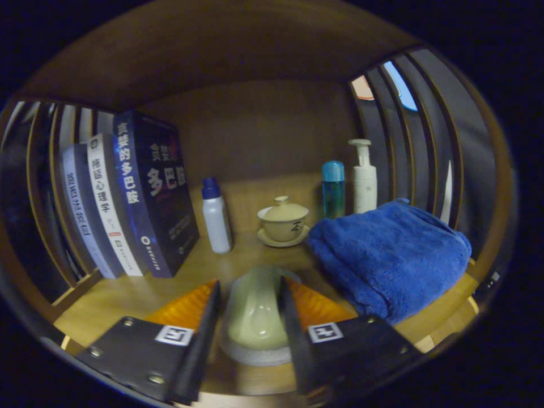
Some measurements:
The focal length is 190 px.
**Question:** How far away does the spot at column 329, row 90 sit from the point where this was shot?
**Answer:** 33.8 cm

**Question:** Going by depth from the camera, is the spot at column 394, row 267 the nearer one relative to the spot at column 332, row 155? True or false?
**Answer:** true

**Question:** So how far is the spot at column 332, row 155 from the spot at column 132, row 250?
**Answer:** 41.7 cm

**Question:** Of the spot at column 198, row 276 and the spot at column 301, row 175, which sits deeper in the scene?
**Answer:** the spot at column 301, row 175

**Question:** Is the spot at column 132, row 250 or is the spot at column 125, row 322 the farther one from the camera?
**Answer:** the spot at column 132, row 250

